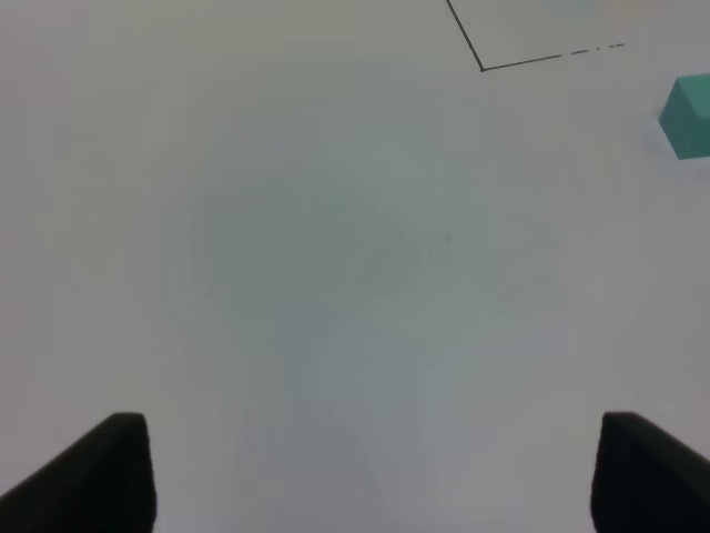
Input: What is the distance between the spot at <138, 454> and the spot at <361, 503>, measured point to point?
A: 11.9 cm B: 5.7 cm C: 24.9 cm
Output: C: 24.9 cm
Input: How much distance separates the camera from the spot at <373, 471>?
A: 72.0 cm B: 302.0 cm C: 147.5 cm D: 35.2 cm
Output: D: 35.2 cm
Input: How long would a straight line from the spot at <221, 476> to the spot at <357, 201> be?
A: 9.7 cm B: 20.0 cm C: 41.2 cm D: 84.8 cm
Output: B: 20.0 cm
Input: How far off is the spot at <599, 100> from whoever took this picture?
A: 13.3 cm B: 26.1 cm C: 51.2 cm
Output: C: 51.2 cm
